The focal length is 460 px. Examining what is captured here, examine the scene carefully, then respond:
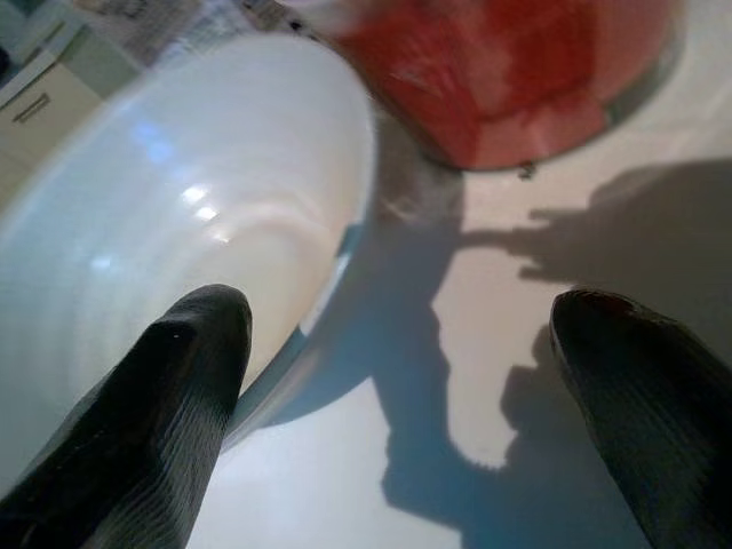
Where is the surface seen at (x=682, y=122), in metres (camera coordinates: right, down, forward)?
(0.091, -0.042, 0.134)

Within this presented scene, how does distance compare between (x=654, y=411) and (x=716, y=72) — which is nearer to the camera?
(x=654, y=411)

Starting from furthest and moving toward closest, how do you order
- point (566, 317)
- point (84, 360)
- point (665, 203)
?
point (84, 360)
point (665, 203)
point (566, 317)

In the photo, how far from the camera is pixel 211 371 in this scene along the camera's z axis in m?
0.078

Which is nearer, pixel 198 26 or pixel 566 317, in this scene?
pixel 566 317

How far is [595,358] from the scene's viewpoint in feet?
0.271

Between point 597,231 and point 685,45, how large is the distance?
2.80 inches

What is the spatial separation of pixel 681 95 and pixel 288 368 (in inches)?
5.44

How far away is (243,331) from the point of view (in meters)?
0.095

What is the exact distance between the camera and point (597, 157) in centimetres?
14.1

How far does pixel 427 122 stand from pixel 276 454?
0.115 m

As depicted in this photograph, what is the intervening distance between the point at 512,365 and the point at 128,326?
0.489 feet

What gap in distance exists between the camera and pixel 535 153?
0.493 feet

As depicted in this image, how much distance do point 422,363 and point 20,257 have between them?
0.156 meters

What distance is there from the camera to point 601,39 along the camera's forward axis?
11.8cm

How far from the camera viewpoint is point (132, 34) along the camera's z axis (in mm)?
215

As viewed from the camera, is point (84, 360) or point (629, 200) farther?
point (84, 360)

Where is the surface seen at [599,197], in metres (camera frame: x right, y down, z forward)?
(0.068, -0.021, 0.134)

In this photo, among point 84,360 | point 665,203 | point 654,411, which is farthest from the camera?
point 84,360

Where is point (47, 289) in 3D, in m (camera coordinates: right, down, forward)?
(-0.123, 0.008, 0.177)

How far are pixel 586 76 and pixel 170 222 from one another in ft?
0.527

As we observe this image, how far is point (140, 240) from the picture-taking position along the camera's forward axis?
19.1cm

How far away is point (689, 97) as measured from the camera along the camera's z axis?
13.6cm
